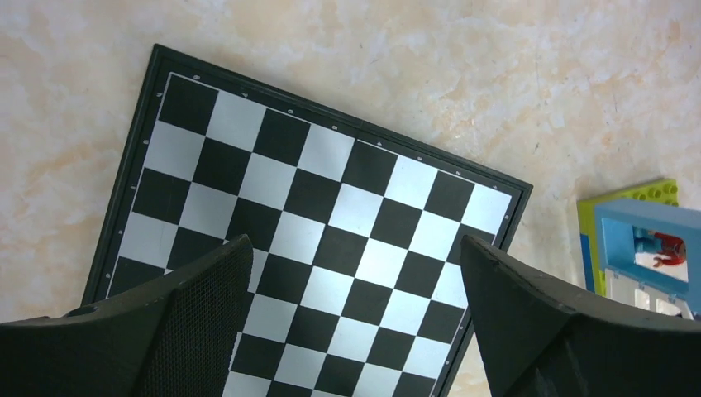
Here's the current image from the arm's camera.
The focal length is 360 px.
range point (45, 81) to the chessboard at (331, 241)	244 mm.
the chessboard at (331, 241) camera range	289 mm.
sensor-to-point (308, 241) distance	286 mm.
sensor-to-point (514, 242) distance	334 mm.
3D distance between point (514, 242) and point (210, 103)	288 mm.
